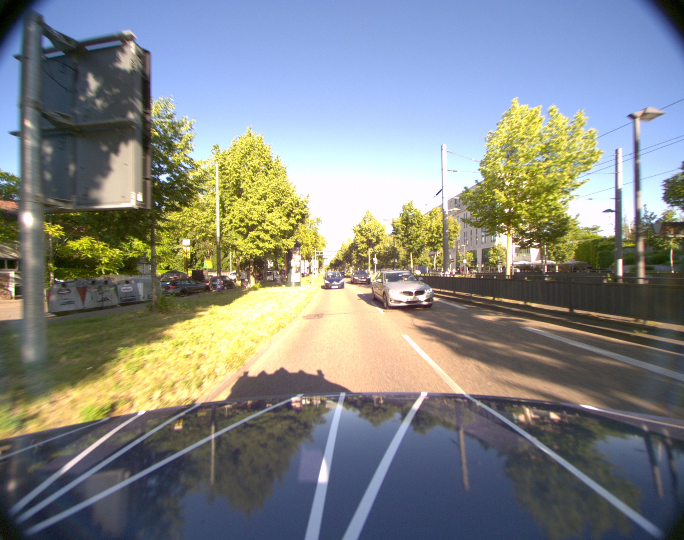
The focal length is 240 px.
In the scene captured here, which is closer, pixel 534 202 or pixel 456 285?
pixel 534 202

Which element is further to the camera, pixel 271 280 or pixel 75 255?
pixel 271 280

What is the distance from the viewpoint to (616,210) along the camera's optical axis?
14932 millimetres

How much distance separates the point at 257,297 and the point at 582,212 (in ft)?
80.2

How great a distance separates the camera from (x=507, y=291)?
850 cm

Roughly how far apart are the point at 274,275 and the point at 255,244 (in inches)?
985

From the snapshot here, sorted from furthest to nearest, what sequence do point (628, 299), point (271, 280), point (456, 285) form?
point (271, 280)
point (456, 285)
point (628, 299)

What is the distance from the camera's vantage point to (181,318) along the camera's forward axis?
26.1 feet

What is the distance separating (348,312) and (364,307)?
1.57 metres

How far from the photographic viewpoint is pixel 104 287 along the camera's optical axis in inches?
430

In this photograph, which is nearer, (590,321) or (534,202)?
(590,321)

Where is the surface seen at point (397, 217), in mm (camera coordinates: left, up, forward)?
(-4203, 4304, 18732)

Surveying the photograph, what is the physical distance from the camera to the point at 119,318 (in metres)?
8.22

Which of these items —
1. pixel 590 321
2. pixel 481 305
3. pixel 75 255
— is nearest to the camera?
pixel 590 321

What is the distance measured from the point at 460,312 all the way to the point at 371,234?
2925 centimetres

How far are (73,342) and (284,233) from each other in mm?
14122

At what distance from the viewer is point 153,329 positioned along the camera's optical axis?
6.45 metres

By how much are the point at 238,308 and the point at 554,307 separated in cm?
1095

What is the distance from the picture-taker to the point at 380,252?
7157 centimetres

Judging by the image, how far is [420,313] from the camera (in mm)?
8970

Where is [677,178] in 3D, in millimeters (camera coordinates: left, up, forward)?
(-16653, 4694, 11964)

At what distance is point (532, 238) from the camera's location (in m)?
19.6

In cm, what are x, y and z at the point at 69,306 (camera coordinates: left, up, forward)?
(1142, -140, 1001)
